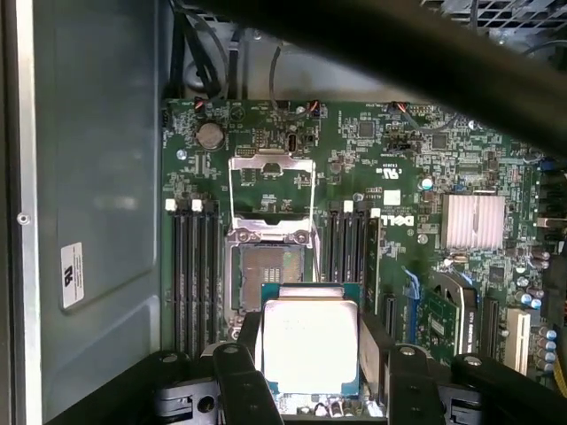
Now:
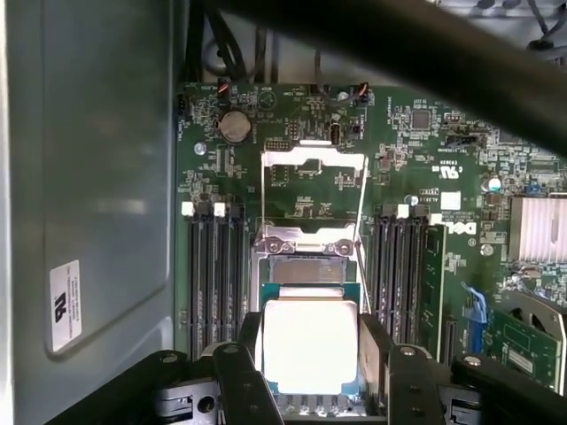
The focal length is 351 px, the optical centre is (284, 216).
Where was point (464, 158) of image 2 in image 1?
[403, 162]
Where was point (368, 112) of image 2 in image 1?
[322, 124]
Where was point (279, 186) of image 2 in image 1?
[248, 185]
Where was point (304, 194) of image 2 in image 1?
[268, 192]
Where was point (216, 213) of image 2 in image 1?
[194, 208]
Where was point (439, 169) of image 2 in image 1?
[382, 171]
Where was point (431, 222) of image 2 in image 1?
[372, 215]
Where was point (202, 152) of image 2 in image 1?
[183, 157]
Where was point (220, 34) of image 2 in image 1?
[198, 56]
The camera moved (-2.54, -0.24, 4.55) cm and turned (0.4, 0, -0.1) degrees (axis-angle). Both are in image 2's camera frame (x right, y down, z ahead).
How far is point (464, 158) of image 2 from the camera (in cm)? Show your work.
Match in image 1: (403, 162)
Lens distortion: small
With the camera's turn undone = (403, 162) rotated by (-0.4, 0, 0.1) degrees = (403, 165)
Disparity in x = 403 - 464 = -61 px
Pixels from centre = 403 - 284 = 119 px
Depth = (focal length * move right - pixels from centre * move ahead) / disparity = (351 * (-2.54) - 119 * 4.55) / (-61) = (-891.54 - 541.45) / (-61) = -1432.99 / (-61) = 23.5 cm
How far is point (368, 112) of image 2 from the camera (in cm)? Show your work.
Match in image 1: (322, 124)
Lens distortion: small
With the camera's turn undone = (322, 124) rotated by (-0.4, 0, 0.1) degrees = (322, 127)
Disparity in x = 322 - 368 = -46 px
Pixels from centre = 322 - 284 = 38 px
Depth = (focal length * move right - pixels from centre * move ahead) / disparity = (351 * (-2.54) - 38 * 4.55) / (-46) = (-891.54 - 172.9) / (-46) = -1064.44 / (-46) = 23.1 cm
